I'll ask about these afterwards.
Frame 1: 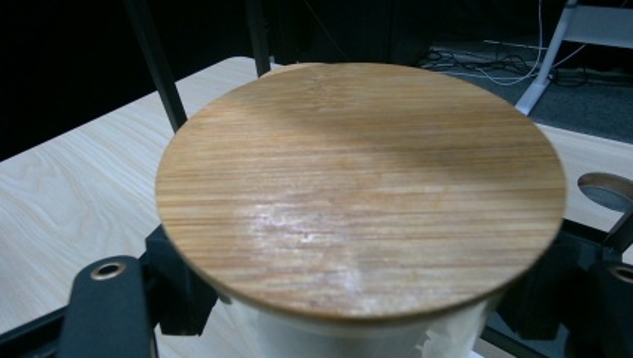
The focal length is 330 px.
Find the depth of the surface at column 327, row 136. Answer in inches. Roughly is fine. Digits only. 3
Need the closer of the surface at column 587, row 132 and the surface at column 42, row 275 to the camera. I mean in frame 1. surface at column 42, row 275
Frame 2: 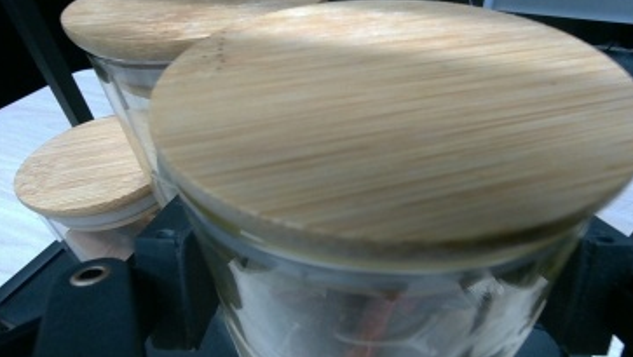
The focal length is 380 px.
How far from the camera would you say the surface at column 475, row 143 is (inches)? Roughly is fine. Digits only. 2
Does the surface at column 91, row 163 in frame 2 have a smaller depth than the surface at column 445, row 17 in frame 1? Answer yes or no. Yes
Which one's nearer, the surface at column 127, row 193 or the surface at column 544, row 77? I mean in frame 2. surface at column 544, row 77
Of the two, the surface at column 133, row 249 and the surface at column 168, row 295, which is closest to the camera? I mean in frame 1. surface at column 168, row 295
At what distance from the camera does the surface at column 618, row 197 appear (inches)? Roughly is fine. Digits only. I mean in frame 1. 11
